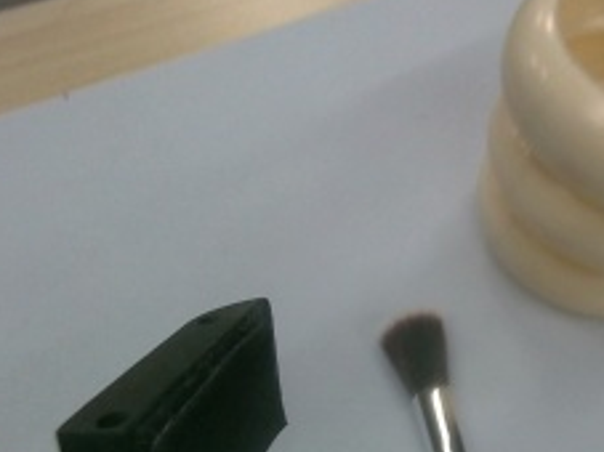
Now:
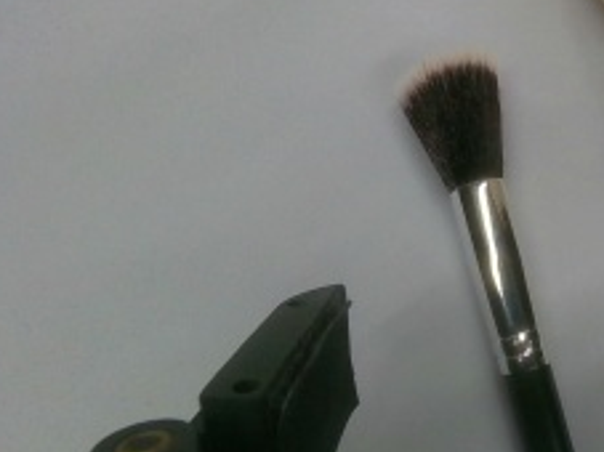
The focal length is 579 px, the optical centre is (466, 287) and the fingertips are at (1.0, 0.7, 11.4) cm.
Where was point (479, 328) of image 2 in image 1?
out of view
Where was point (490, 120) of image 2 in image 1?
[439, 348]
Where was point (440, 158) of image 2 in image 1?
[405, 374]
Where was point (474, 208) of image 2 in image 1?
[430, 406]
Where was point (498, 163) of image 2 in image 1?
[446, 377]
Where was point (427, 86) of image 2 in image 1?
[395, 329]
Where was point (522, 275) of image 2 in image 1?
out of view
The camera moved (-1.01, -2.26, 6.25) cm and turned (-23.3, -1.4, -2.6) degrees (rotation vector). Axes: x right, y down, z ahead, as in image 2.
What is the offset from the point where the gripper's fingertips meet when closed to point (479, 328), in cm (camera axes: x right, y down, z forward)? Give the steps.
Same point in image 1: out of view, so can't triangulate
Depth ≈ 14.4 cm
Right of the camera = (x - centre x) × depth / focal length = (479 - 466) × 14.4 / 579 = 0.3 cm
Down from the camera = (y - centre y) × depth / focal length = (328 - 287) × 14.4 / 579 = 1.0 cm
Offset = (right, down, depth) - fingertips = (0.3, 1.0, 14.4) - (1.0, 0.7, 11.4) = (-0.7, 0.3, 3.0) cm
Would the fingertips close on that exact spot? no
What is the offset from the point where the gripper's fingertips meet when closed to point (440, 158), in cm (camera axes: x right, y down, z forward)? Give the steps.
Same point in image 1: (405, 374)
Lens distortion: small
With the camera's turn undone = (405, 374) rotated by (23.3, 1.4, 2.6) degrees = (420, 132)
Disparity in y = 132 - 158 = -26 px
Pixels from centre = 132 - 287 = -155 px
Depth = (focal length × move down - pixels from centre × move ahead) / disparity = (579 × (-2.26) - (-155) × 6.25) / (-26) = (-1308.54 - (-968.75)) / (-26) = -339.79 / (-26) = 13.1 cm
Right of the camera = (x - centre x) × depth / focal length = (440 - 466) × 13.1 / 579 = -0.6 cm
Down from the camera = (y - centre y) × depth / focal length = (158 - 287) × 13.1 / 579 = -2.9 cm
Offset = (right, down, depth) - fingertips = (-0.6, -2.9, 13.1) - (1.0, 0.7, 11.4) = (-1.6, -3.6, 1.7) cm
Would the fingertips close on that exact spot? no
